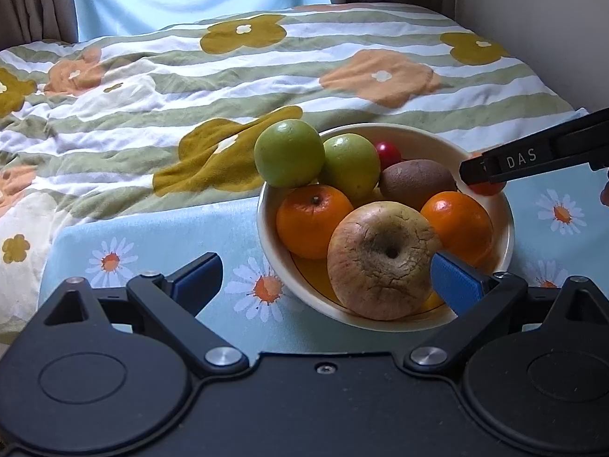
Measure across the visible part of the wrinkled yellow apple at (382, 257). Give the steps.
Real size ≈ 7.2 cm
Edges: (369, 319), (394, 202)
Size in pixels = sqrt((394 - 369)^2 + (319 - 202)^2) = 120 px
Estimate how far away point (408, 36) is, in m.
1.012
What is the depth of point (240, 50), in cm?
92.1
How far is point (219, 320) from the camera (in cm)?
23.2
